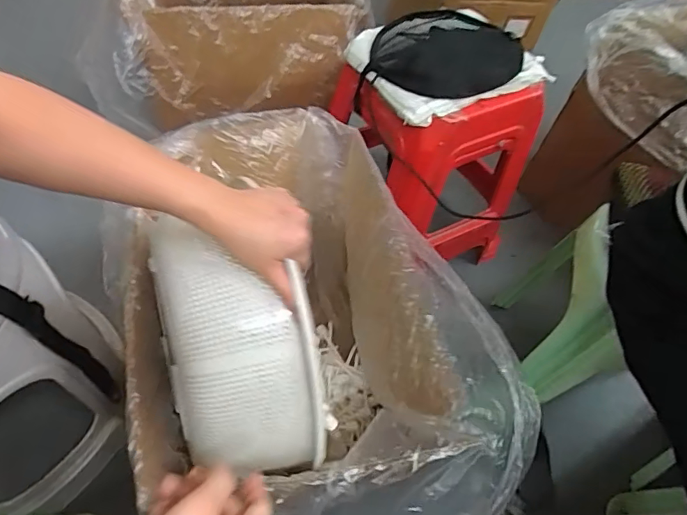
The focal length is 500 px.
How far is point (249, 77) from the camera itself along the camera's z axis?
1.003m

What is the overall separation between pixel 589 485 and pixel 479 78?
823 mm

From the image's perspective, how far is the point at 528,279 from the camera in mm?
1045

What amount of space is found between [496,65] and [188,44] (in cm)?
57.0

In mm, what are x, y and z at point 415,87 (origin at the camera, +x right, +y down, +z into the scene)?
(115, -278, 826)

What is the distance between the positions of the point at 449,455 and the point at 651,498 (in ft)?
2.013

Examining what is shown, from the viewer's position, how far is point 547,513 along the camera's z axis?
105.9cm

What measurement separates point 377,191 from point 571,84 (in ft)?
2.419

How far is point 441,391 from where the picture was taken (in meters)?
0.527

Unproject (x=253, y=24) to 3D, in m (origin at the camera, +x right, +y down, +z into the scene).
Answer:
(-0.171, -0.443, 0.937)

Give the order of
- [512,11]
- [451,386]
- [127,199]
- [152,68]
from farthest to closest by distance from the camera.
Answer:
[512,11], [152,68], [451,386], [127,199]

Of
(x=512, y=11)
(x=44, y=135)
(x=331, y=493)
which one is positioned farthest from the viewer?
(x=512, y=11)

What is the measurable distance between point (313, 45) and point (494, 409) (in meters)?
0.786

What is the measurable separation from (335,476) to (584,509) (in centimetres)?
79.3

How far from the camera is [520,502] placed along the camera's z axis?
0.915 metres

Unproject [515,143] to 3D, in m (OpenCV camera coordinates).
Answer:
(0.315, -0.212, 0.953)

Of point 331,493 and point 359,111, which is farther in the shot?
point 359,111

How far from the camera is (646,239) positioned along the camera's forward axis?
1.909ft

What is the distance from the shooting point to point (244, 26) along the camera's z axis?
0.939m

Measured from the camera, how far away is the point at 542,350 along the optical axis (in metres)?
0.809

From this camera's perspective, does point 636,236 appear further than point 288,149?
No

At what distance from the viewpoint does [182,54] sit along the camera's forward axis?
3.156 feet

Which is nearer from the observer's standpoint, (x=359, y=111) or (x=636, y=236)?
(x=636, y=236)
